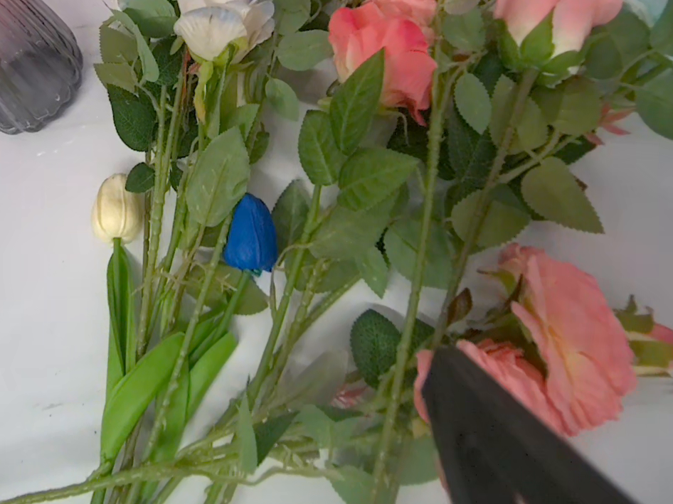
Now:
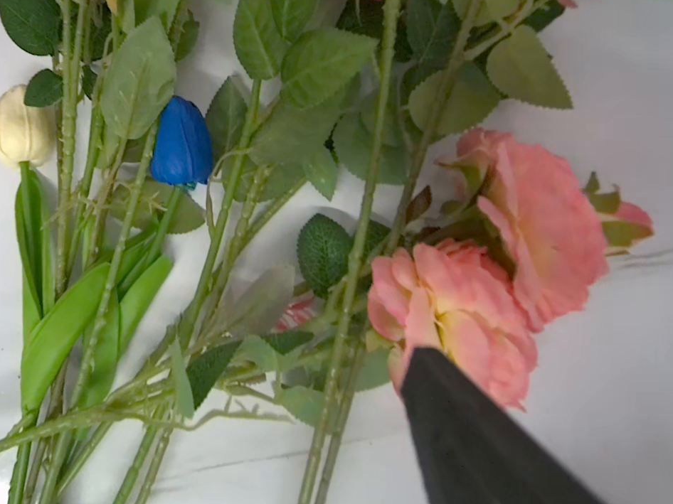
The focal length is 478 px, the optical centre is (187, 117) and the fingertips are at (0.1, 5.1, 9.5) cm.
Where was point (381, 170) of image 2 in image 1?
[426, 273]
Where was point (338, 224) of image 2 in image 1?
[388, 320]
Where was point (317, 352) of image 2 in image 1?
[367, 436]
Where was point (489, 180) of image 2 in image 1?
[521, 287]
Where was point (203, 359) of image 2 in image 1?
[263, 426]
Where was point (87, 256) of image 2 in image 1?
[164, 325]
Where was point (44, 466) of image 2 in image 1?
out of view
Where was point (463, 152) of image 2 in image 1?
[501, 263]
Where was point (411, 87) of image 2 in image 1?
[454, 202]
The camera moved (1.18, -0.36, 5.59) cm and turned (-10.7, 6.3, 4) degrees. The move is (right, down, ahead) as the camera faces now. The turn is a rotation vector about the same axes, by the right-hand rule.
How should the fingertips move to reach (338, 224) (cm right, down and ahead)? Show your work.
Match in image 1: (388, 320)
Lens distortion: small, but non-square pixels can throw off triangulation
Depth ≈ 24.3 cm
Right of the camera ≈ 7.7 cm
Down from the camera ≈ 5.1 cm
Offset = (right, down, depth) − fingertips = (7.7, 5.1, 24.3) − (0.1, 5.1, 9.5) = (7.6, 0.0, 14.8) cm
Between the fingers? no
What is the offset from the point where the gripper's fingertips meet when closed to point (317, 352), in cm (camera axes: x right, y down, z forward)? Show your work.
Match in image 1: (367, 436)
Lens distortion: small, but non-square pixels can throw off triangulation
Depth ≈ 21.3 cm
Right of the camera ≈ 5.8 cm
Down from the camera ≈ 9.8 cm
Offset = (right, down, depth) − fingertips = (5.8, 9.8, 21.3) − (0.1, 5.1, 9.5) = (5.7, 4.7, 11.8) cm
Between the fingers? no
